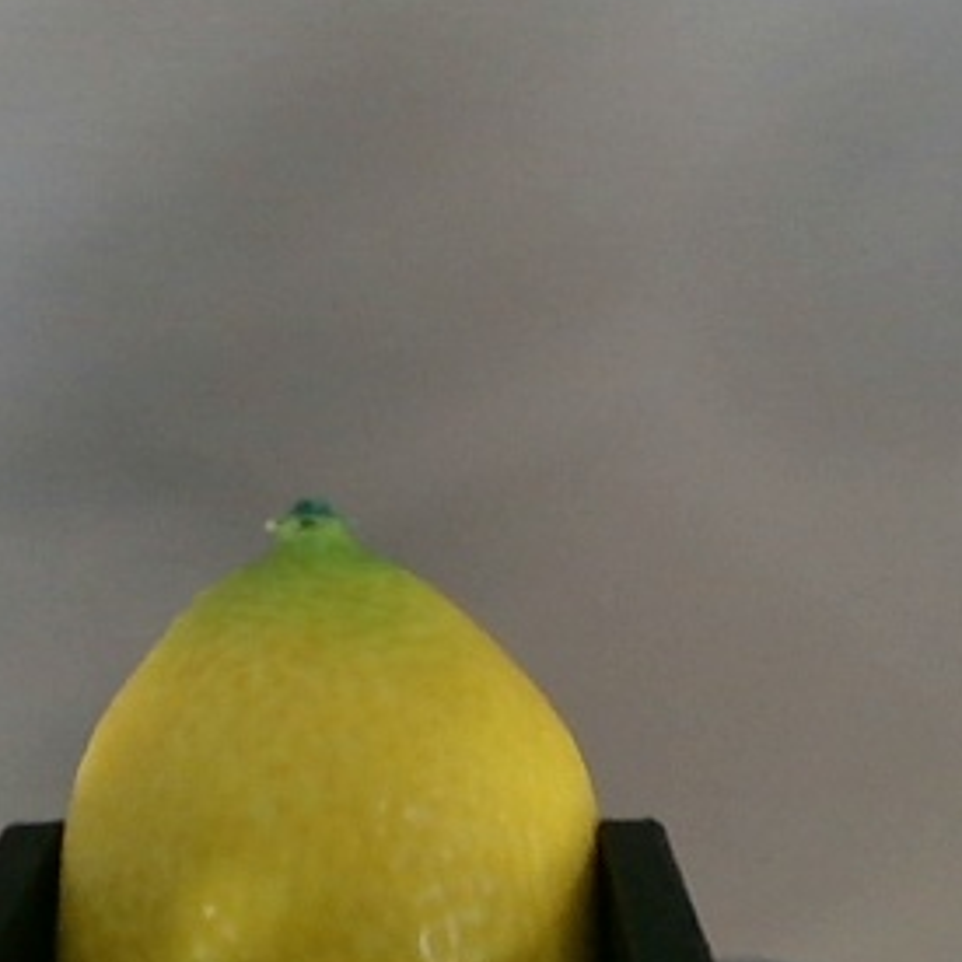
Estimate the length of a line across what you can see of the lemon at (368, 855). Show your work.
Real span ≈ 5.2 cm
Edge pixels: (64, 855), (592, 855)
Apparent span = 592 - 64 = 528 px
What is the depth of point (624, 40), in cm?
25.8
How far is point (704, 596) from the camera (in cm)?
30.1
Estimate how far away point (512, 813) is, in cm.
12.8
